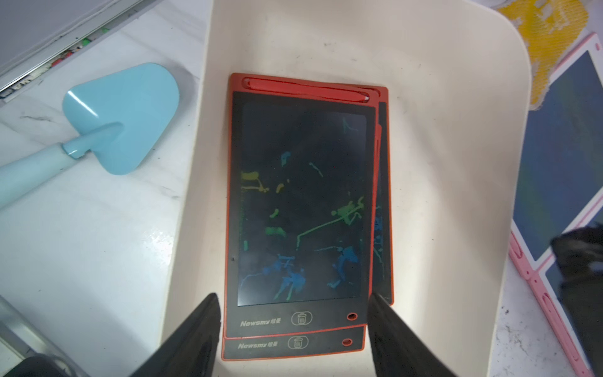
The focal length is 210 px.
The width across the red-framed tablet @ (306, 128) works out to 141 millimetres.
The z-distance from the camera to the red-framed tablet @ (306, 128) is 200 millimetres.
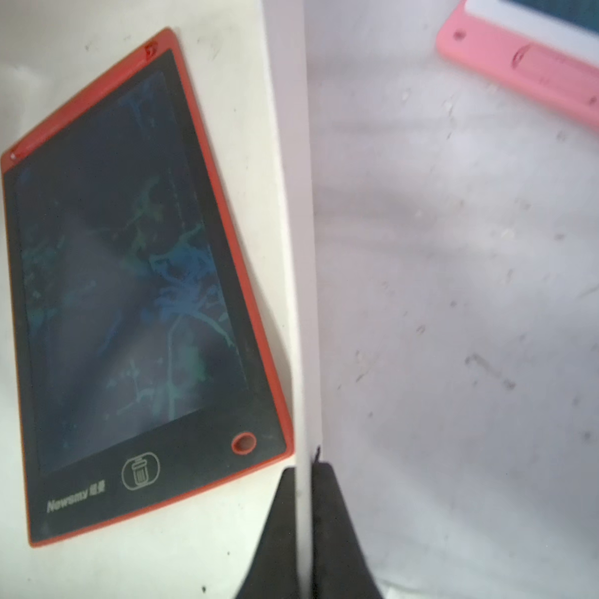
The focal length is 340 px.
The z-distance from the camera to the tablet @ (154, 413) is 151 millimetres.
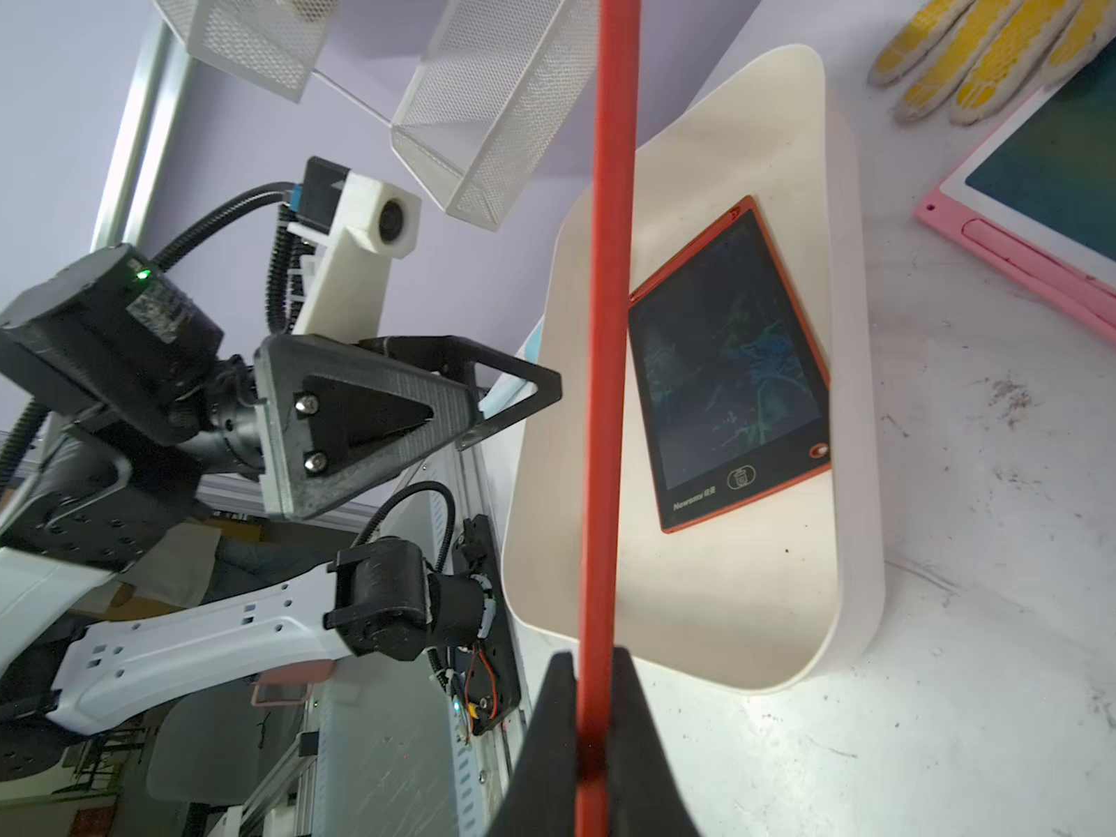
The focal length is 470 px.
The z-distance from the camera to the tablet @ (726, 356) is 356 millimetres.
